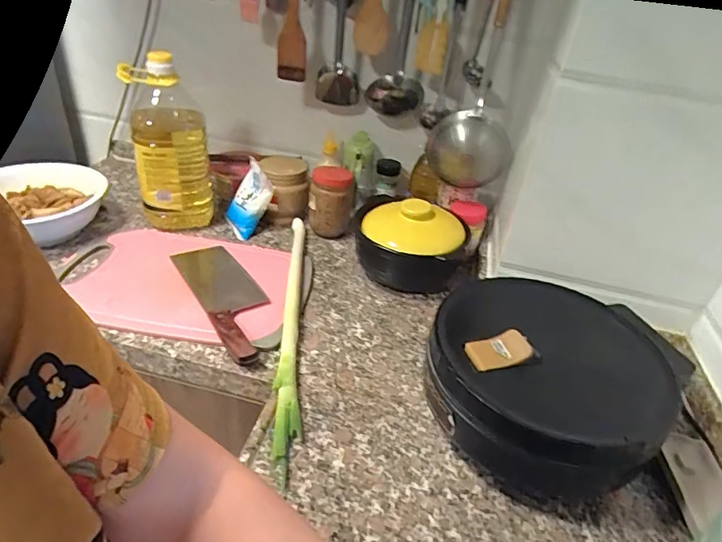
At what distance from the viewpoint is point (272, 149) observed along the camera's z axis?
1.182m

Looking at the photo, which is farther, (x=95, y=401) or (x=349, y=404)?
(x=349, y=404)

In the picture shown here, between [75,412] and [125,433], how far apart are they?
0.027 meters

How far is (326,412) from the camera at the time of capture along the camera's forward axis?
2.050 feet

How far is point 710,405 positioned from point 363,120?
0.825m

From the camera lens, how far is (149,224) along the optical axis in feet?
3.197

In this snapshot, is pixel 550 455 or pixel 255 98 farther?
pixel 255 98

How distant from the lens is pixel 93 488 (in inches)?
9.05

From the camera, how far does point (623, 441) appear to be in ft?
1.540

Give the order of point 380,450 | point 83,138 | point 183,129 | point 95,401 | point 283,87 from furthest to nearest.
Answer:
point 83,138
point 283,87
point 183,129
point 380,450
point 95,401

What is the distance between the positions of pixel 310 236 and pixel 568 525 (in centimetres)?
68.8

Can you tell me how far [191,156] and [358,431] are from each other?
653mm

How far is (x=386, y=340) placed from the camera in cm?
75.5

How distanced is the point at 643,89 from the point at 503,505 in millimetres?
572

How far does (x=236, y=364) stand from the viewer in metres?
0.663

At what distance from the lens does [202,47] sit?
44.80 inches

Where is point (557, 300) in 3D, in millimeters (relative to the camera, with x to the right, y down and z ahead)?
(285, 43, 679)

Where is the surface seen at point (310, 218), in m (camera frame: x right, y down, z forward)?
(-0.110, -0.114, 1.010)

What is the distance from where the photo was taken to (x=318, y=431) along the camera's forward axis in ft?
1.952

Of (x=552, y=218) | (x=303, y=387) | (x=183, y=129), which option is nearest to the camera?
(x=303, y=387)

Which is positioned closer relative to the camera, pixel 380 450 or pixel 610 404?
pixel 610 404

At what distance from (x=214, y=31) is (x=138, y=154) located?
1.355 feet

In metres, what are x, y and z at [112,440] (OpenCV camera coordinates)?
(-0.125, 0.085, 0.235)
